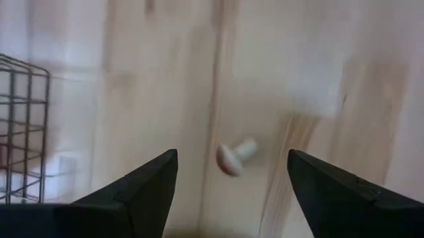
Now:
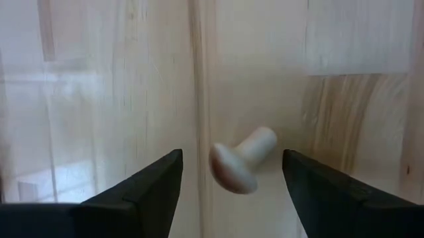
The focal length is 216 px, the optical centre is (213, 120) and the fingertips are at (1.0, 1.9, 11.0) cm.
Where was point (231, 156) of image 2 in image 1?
[231, 154]
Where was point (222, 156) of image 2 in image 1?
[226, 153]
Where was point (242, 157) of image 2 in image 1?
[237, 156]
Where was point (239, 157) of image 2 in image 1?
[235, 155]
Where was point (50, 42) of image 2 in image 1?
[108, 57]
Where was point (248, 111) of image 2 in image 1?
[242, 127]
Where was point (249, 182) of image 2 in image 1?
[240, 170]
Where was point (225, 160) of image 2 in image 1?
[227, 156]
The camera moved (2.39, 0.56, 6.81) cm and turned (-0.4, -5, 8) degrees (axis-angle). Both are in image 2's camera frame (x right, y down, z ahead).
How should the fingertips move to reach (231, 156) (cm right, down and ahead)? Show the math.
In image 1: (231, 154)
Lens distortion: small
With the camera's turn undone = (231, 154) rotated by (0.4, 5, -8) degrees = (255, 149)
Parallax in x = 255 - 231 = 24 px
Pixels from centre = 255 - 213 = 42 px
Depth = (focal length * move right - pixels from centre * move ahead) / parallax = (216 * 2.39 - 42 * 6.81) / 24 = (516.24 - 286.02) / 24 = 230.22 / 24 = 9.6 cm
Right of the camera = (x - centre x) * depth / focal length = (231 - 213) * 9.6 / 216 = 0.8 cm
Down from the camera = (y - centre y) * depth / focal length = (156 - 120) * 9.6 / 216 = 1.6 cm
From the fingertips = (right, down, depth) - fingertips = (0.8, 1.6, 9.6) - (1.0, 1.9, 11.0) = (-0.2, -0.3, -1.4) cm
Between the fingers? yes
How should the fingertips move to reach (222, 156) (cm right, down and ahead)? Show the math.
In image 1: (226, 153)
Lens distortion: small
With the camera's turn undone = (226, 153) rotated by (0.4, 5, -8) degrees = (249, 148)
Parallax in x = 249 - 222 = 27 px
Pixels from centre = 249 - 213 = 36 px
Depth = (focal length * move right - pixels from centre * move ahead) / parallax = (216 * 2.39 - 36 * 6.81) / 27 = (516.24 - 245.16) / 27 = 271.08 / 27 = 10.0 cm
Right of the camera = (x - centre x) * depth / focal length = (222 - 213) * 10.0 / 216 = 0.4 cm
Down from the camera = (y - centre y) * depth / focal length = (156 - 120) * 10.0 / 216 = 1.7 cm
From the fingertips = (right, down, depth) - fingertips = (0.4, 1.7, 10.0) - (1.0, 1.9, 11.0) = (-0.6, -0.2, -1.0) cm
Between the fingers? yes
